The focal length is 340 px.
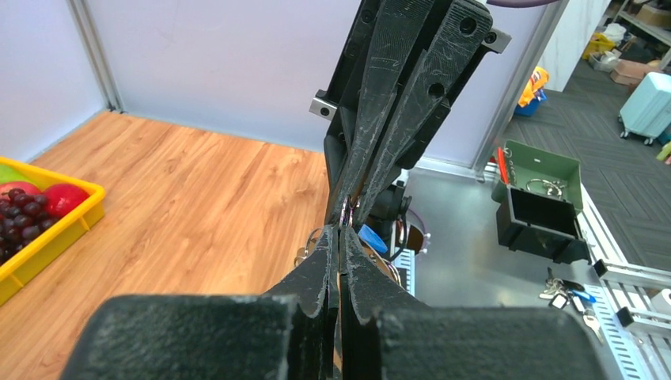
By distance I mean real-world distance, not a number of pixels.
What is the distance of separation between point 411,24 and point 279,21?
0.688 metres

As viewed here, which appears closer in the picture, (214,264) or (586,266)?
(214,264)

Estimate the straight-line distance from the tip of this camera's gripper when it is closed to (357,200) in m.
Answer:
0.019

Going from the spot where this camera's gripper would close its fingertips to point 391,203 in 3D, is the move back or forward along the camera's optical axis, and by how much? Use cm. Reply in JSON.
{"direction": "forward", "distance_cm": 43.3}

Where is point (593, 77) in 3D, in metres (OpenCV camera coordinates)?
(3.077, -1.417, 4.127)

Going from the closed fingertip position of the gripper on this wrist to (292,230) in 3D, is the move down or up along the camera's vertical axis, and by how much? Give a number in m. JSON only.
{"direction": "down", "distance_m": 0.057}

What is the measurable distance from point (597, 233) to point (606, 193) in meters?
2.012

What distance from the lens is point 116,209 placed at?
0.662 meters

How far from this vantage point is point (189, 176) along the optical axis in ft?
2.486

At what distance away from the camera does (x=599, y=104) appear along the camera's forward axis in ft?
11.500

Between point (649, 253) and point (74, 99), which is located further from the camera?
point (649, 253)

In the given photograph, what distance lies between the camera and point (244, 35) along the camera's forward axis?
2.573 ft

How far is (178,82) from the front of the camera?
0.890 m

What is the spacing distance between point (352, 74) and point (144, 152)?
0.772 m

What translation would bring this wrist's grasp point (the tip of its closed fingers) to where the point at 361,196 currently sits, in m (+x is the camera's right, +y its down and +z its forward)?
(0.010, -0.016, 0.010)

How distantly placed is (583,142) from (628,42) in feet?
9.161

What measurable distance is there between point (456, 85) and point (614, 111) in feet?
14.067

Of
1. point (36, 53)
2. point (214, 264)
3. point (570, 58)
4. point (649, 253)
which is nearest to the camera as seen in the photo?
point (214, 264)

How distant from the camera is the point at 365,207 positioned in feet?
0.522

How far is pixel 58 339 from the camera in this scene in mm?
479

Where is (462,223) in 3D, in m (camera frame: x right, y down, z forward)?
(0.266, 0.067, 0.752)

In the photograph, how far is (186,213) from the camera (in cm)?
67.8

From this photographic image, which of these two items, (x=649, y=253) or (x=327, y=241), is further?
(x=649, y=253)

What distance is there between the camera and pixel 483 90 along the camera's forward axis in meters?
0.775

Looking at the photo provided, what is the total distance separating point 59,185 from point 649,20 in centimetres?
619.5

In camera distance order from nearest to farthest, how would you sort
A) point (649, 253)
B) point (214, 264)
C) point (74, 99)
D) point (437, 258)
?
1. point (214, 264)
2. point (437, 258)
3. point (74, 99)
4. point (649, 253)

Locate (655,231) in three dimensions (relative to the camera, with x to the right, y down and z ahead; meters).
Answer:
(1.962, 0.239, 2.115)
